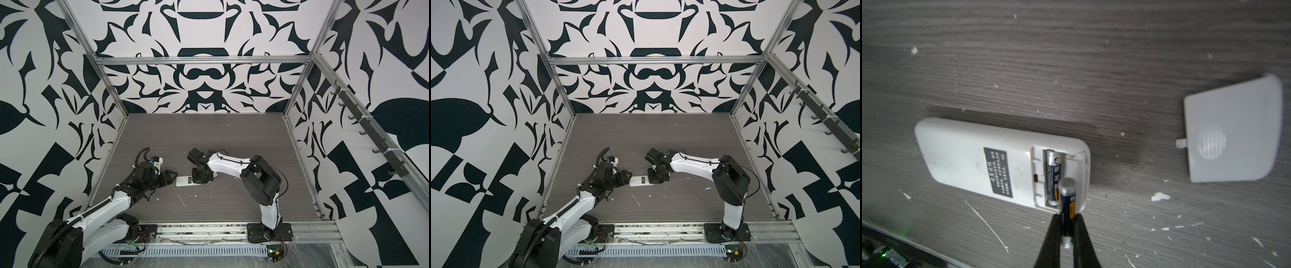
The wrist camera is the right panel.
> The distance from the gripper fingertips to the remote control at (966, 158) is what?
Around 7.9 centimeters, I'd say.
